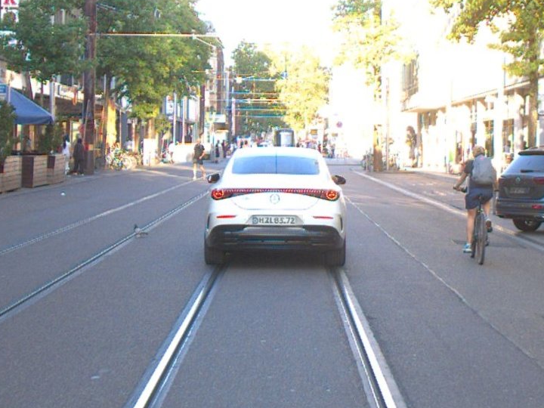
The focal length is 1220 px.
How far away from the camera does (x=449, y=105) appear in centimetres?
6870

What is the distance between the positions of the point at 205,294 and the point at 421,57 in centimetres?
6591

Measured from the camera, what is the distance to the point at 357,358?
885 centimetres

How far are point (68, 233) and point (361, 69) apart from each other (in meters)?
52.6

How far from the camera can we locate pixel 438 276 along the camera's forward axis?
1478 centimetres

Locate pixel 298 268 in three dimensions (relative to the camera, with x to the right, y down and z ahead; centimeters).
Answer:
(33, 76, 1527)

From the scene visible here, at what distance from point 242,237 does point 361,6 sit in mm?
61890

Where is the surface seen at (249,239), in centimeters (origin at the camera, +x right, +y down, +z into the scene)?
(-26, 40, 1447)

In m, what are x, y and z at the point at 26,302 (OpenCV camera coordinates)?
(-2.40, 0.91, 12.10)

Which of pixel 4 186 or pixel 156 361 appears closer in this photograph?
pixel 156 361

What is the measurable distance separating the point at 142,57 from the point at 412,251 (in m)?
44.5

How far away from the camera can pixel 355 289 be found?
517 inches

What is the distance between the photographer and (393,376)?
8.16 meters

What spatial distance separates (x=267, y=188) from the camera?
1465 centimetres

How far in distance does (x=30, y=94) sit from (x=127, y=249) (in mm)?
34016

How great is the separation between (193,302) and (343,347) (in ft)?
9.29

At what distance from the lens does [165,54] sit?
73.2 metres

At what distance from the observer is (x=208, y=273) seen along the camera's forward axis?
47.9ft

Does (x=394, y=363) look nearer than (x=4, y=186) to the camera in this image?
Yes

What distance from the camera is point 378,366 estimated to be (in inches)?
343
